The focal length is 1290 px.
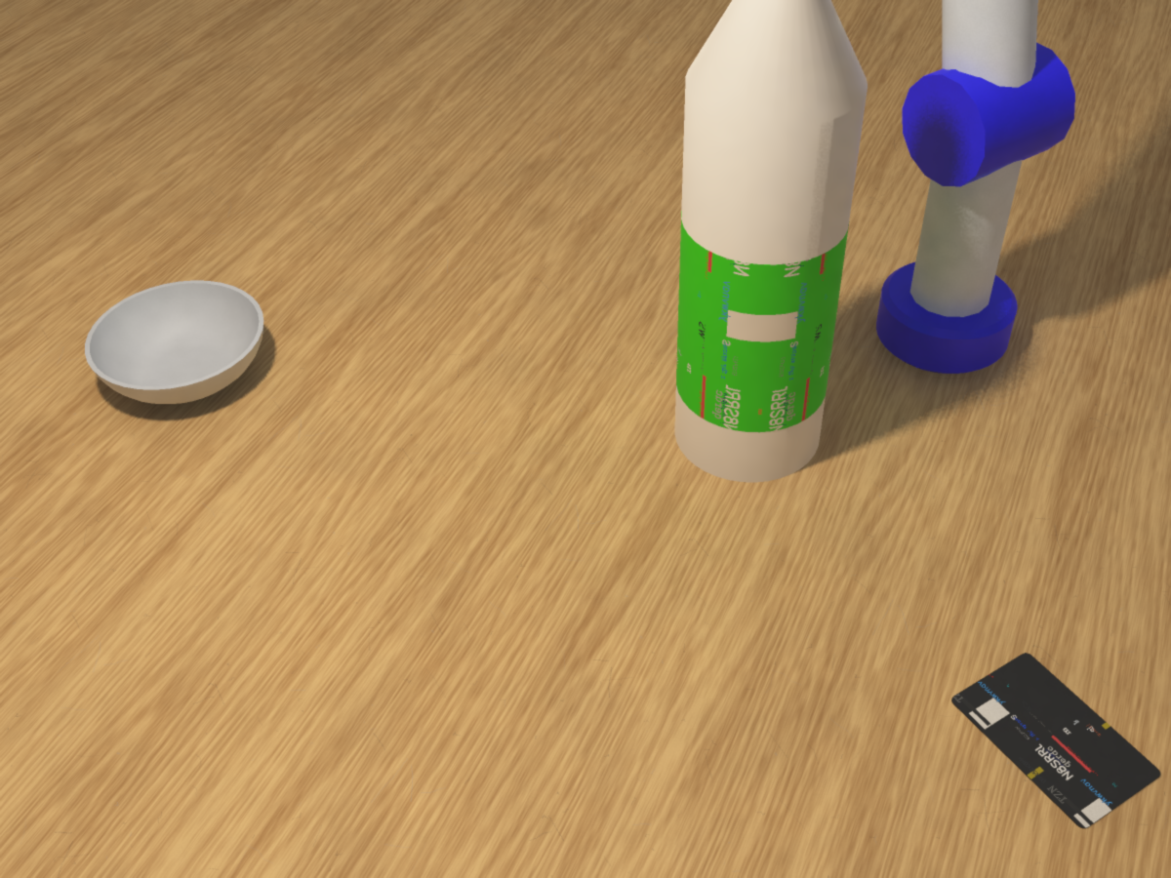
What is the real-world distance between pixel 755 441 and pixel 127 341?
417mm

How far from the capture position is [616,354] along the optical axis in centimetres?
84.3

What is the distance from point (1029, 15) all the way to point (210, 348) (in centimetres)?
53.9

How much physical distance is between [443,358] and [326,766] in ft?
1.013

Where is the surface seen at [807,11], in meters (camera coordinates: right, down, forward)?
(0.101, -0.194, 0.583)

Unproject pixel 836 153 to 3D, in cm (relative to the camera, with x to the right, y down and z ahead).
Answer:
(12.0, -13.6, 61.5)

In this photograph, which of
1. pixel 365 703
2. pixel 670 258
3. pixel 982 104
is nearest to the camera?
pixel 365 703

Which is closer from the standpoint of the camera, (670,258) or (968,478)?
(968,478)

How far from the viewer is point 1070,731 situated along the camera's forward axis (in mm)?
624

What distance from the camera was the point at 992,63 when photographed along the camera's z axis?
0.698 metres

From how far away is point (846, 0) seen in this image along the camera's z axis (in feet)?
4.000

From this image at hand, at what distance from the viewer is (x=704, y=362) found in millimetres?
708

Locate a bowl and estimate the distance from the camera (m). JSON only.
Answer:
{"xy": [176, 341], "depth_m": 0.857}

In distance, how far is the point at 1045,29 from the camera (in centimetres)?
116.5

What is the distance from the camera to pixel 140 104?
1.105 m

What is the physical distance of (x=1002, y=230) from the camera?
773 millimetres

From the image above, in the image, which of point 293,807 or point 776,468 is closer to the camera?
point 293,807

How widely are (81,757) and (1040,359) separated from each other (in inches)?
24.04
